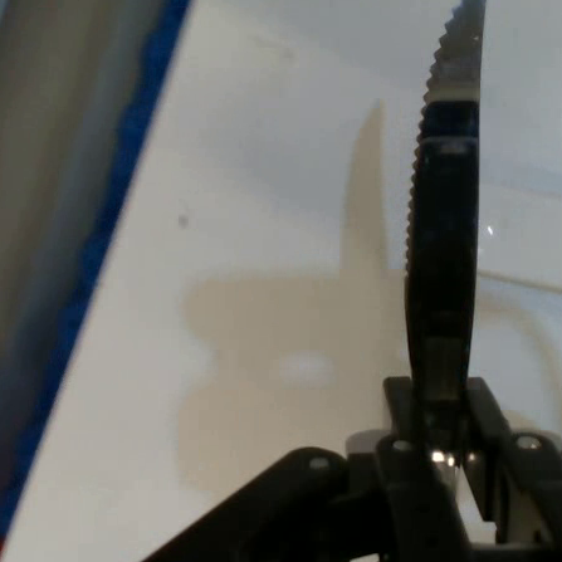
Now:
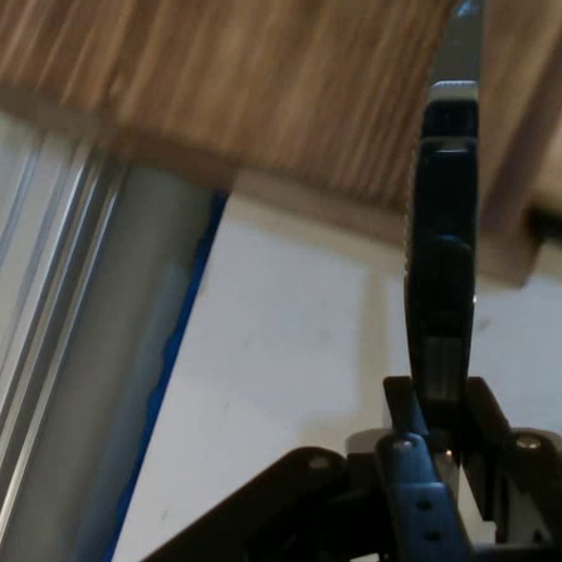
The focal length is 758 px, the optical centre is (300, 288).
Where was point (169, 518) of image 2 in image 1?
[193, 226]
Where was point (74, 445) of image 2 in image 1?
[32, 143]
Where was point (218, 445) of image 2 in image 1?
[277, 118]
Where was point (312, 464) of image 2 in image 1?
on the gripper
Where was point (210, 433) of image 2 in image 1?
[265, 98]
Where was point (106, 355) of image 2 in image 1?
[82, 6]
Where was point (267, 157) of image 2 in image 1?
out of view
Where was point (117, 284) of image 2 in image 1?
out of view
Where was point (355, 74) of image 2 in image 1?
out of view
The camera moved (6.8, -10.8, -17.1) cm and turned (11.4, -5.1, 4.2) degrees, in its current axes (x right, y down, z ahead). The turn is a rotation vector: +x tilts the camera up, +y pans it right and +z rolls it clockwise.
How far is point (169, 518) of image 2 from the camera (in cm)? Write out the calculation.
Same point in image 1: (193, 226)
Lens distortion: small
Without the rotation = (193, 226) rotated by (-11.4, 5.1, -4.2) degrees = (262, 383)
Disparity in y = 383 − 518 = -135 px
Pixels from centre = 383 − 288 = 95 px
Depth = (focal length × move down − pixels from centre × move ahead) ÷ disparity = (758 × (-10.8) − 95 × (-17.1)) ÷ (-135) = (-8186.4 − (-1624.5)) ÷ (-135) = -6561.9 ÷ (-135) = 48.6 cm
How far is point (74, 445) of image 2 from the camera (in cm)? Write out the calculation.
Same point in image 1: (32, 143)
Lens distortion: small
Without the rotation = (32, 143) rotated by (-11.4, 5.1, -4.2) degrees = (105, 314)
Disparity in y = 314 − 445 = -131 px
Pixels from centre = 314 − 288 = 26 px
Depth = (focal length × move down − pixels from centre × move ahead) ÷ disparity = (758 × (-10.8) − 26 × (-17.1)) ÷ (-131) = (-8186.4 − (-444.6)) ÷ (-131) = -7741.8 ÷ (-131) = 59.1 cm
